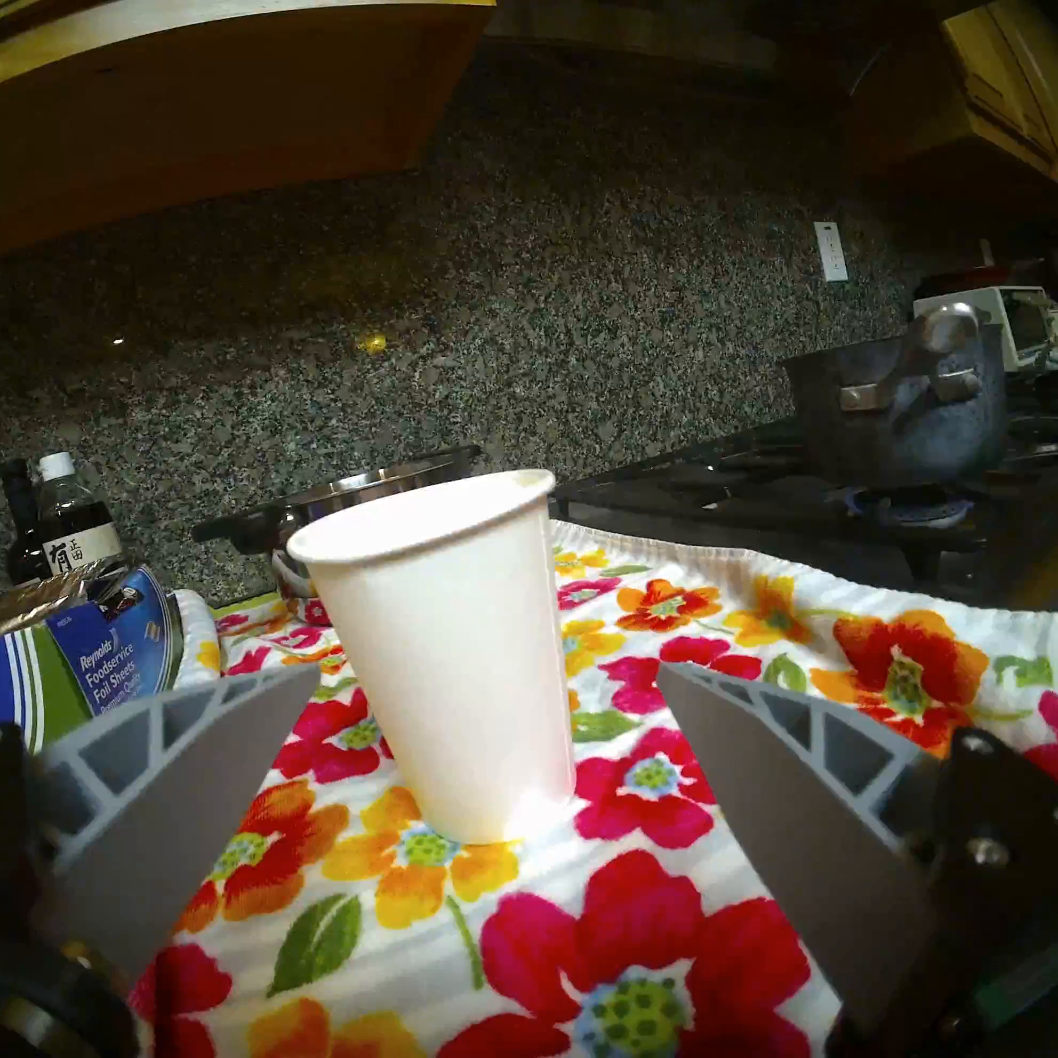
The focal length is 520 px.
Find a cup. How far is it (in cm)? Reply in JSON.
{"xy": [432, 578], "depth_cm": 12.7}
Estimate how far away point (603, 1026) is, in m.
0.096
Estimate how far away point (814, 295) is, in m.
0.850
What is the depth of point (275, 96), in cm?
40.2
